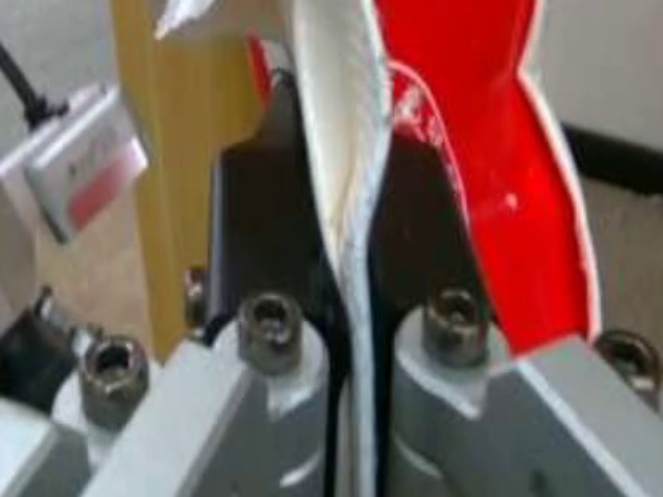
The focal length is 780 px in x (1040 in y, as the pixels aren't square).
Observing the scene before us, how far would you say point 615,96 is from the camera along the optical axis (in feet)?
3.35

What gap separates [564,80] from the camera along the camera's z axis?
3.458ft

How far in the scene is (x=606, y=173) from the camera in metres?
1.07

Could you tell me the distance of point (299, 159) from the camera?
126mm

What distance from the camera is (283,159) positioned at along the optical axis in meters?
0.13

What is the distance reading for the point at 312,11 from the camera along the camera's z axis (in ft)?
0.40
